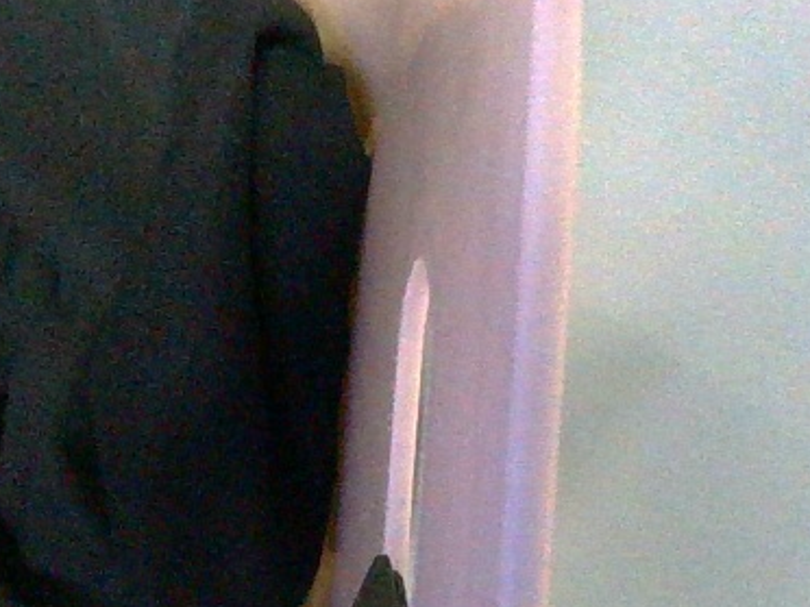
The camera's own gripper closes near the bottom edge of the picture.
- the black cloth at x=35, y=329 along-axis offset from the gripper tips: 4.6 inches
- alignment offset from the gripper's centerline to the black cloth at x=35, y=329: Left by 3.0 inches and down by 1.0 inches
